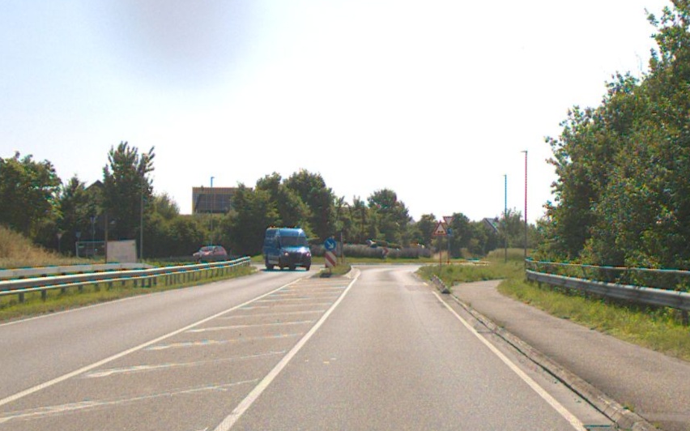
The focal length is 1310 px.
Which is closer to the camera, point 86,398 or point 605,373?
point 86,398

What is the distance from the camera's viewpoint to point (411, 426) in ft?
38.1

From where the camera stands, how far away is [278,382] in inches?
603

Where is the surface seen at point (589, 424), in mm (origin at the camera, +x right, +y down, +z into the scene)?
(2238, 1824, 11863)

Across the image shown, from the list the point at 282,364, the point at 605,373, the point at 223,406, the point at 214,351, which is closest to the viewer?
the point at 223,406

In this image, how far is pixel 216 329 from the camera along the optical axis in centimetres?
2501

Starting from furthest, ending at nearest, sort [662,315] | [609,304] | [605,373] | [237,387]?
[609,304], [662,315], [605,373], [237,387]

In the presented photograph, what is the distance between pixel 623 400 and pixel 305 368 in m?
5.61

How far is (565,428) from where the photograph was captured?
11.5 metres

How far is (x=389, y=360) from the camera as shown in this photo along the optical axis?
18528mm

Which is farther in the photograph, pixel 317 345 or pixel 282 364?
pixel 317 345

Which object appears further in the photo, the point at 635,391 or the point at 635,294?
the point at 635,294

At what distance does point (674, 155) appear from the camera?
107 feet

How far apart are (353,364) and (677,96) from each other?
71.3 ft

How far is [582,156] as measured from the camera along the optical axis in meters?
48.0

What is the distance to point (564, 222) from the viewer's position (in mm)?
47493

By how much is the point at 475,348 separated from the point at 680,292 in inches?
195

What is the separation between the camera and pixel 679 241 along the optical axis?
2960 cm

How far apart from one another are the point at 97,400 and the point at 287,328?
40.4 feet

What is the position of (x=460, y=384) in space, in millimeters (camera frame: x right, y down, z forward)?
(1352, 1888, 15274)

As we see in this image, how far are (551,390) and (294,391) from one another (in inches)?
115

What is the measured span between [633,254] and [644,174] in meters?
3.81

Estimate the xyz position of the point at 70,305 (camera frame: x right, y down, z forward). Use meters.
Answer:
(-6.68, 2.09, 32.17)
